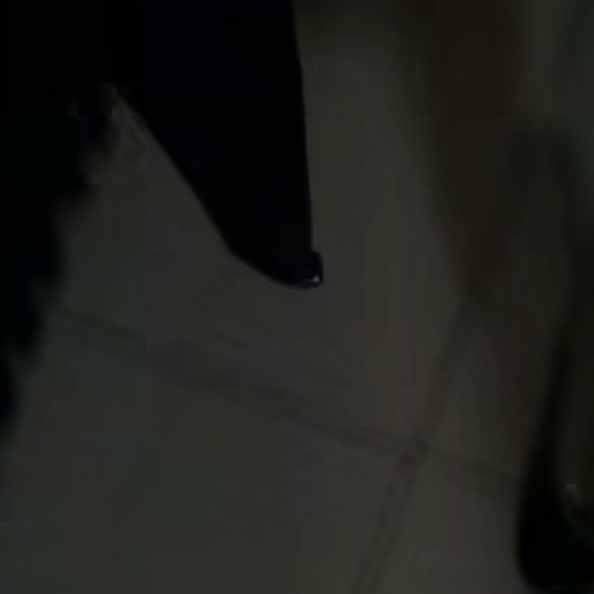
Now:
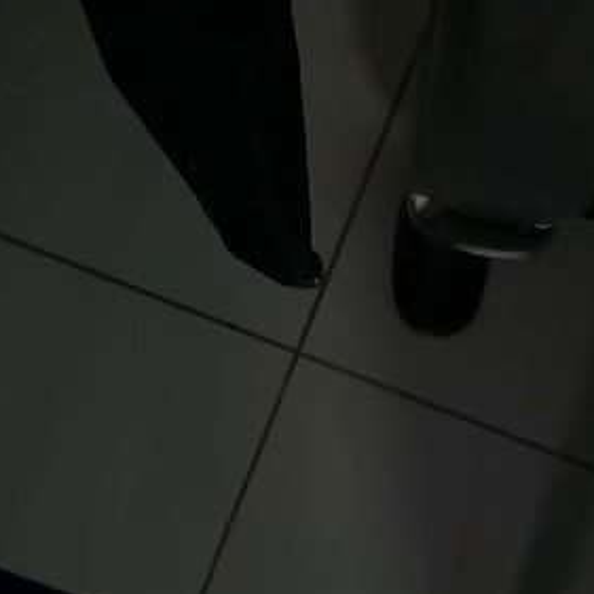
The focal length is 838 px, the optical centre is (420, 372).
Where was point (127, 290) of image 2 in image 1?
[231, 392]
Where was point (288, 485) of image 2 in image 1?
out of view
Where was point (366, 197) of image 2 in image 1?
[473, 302]
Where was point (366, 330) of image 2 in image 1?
[472, 436]
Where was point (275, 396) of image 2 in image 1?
[376, 503]
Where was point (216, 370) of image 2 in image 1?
[316, 475]
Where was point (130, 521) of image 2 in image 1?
out of view
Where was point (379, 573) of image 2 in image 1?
out of view
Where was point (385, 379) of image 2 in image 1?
[492, 488]
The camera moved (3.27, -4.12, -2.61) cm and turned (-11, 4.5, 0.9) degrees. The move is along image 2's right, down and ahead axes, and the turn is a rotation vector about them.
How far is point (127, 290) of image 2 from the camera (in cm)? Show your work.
Match in image 1: (231, 392)
Lens distortion: small
Corrected for the turn = (231, 392) rotated by (11, -4.5, -0.9) degrees = (156, 232)
Shift in y = 232 − 290 = -58 px
Pixels from centre = 232 − 372 = -140 px
Depth = (focal length × move down − pixels from centre × move ahead) / shift = (838 × (-4.12) − (-140) × (-2.61)) / (-58) = (-3452.56 − 365.4) / (-58) = -3817.96 / (-58) = 65.8 cm
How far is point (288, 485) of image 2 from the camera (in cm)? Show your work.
Match in image 1: out of view, so can't triangulate
Depth ≈ 66.9 cm
